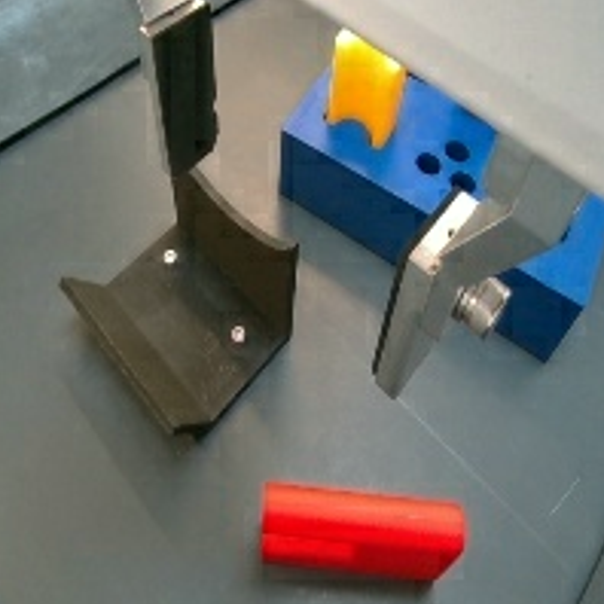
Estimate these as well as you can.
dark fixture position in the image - (184, 327)
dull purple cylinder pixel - Not in frame.
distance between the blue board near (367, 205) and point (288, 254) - 102 millimetres.
